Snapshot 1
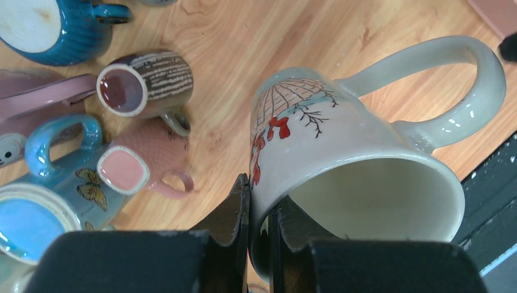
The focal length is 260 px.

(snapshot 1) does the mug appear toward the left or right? Left
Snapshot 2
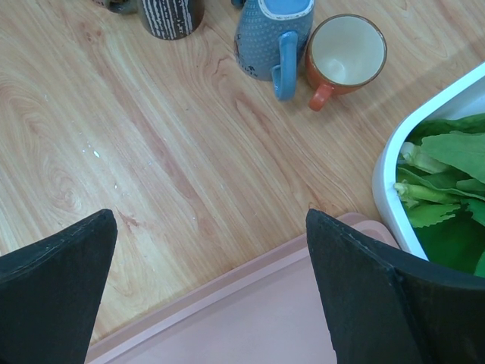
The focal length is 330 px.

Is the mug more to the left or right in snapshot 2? Right
